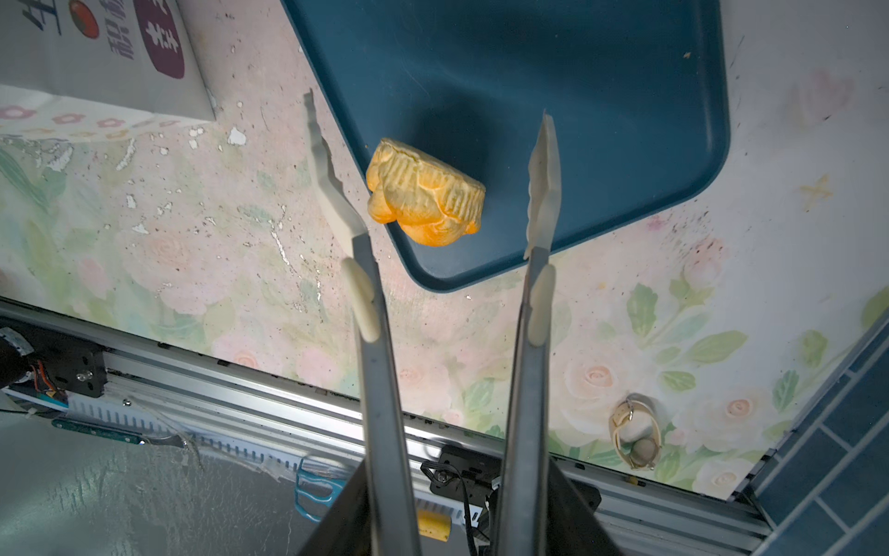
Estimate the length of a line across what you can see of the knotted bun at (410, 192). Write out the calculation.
Real size ≈ 8.5 cm
Opposite edges: (366, 170), (480, 227)
Apparent size = √((480 − 366)² + (227 − 170)²) = 127 px
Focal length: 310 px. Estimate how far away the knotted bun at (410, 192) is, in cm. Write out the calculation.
Distance = focal length × real size ÷ apparent size = 310 × 8.5 ÷ 127 = 20.7 cm
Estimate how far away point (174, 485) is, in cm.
43.3
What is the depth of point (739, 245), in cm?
27.2
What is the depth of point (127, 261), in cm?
32.2
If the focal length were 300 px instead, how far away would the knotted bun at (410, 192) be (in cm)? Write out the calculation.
Distance = focal length × real size ÷ apparent size = 300 × 8.5 ÷ 127 = 20.1 cm
